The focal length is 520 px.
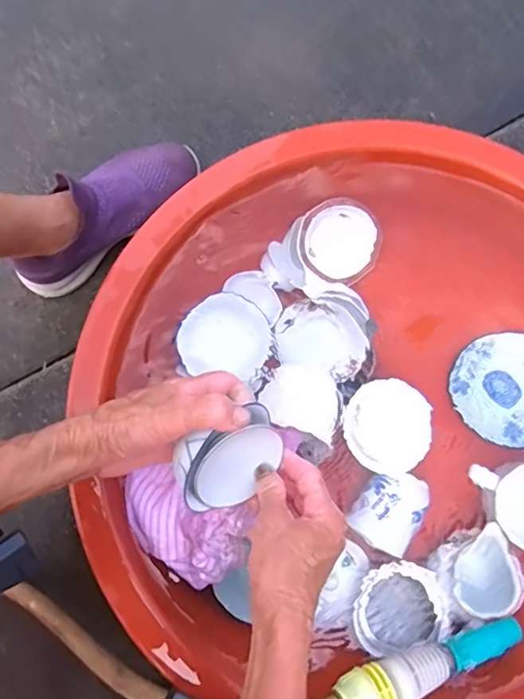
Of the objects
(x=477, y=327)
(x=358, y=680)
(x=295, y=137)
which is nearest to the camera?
(x=358, y=680)

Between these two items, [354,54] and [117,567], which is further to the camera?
[354,54]

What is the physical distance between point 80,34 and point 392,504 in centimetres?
68.5

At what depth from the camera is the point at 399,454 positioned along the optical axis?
0.493m

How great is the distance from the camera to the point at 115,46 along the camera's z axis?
2.234ft

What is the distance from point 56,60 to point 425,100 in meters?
0.483

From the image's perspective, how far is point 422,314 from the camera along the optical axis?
1.763 feet

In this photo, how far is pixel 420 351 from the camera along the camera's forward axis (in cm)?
54.1

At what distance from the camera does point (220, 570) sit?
444mm

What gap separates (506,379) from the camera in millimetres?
551

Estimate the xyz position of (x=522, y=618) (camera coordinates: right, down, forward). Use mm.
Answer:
(233, 241, 464)

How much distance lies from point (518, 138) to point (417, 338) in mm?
294

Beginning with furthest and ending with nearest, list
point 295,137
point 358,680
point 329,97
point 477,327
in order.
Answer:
point 329,97
point 477,327
point 295,137
point 358,680

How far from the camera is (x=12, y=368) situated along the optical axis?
621 mm

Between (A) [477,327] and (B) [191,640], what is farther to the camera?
(A) [477,327]

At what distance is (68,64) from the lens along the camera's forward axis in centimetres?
67.5

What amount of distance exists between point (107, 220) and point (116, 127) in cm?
19.0

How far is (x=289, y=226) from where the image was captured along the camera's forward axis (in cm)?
51.6

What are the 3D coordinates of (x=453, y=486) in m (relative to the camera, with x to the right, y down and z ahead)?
(0.186, 0.134, 0.506)

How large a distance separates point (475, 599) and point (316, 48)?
665mm

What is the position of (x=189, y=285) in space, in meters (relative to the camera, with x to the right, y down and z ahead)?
(-0.067, -0.060, 0.484)

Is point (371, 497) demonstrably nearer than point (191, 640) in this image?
No

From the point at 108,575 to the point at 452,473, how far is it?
330 mm
